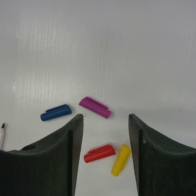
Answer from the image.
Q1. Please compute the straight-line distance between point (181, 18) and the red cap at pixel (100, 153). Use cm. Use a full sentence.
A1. Taking depth into account, point (181, 18) and the red cap at pixel (100, 153) are 19.7 cm apart.

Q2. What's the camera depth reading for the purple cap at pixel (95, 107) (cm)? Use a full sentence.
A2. The distance between the camera and the purple cap at pixel (95, 107) comes out to 20.4 cm.

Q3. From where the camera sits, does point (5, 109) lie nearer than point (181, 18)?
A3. No.

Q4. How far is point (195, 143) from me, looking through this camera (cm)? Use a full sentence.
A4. The distance from the camera to point (195, 143) is 19.3 cm.

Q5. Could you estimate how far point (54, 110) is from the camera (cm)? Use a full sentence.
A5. Point (54, 110) sits 21.6 cm from the camera.

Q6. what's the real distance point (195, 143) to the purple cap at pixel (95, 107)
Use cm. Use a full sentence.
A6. In the real scene, point (195, 143) and the purple cap at pixel (95, 107) are separated by 13.5 cm, point to point.

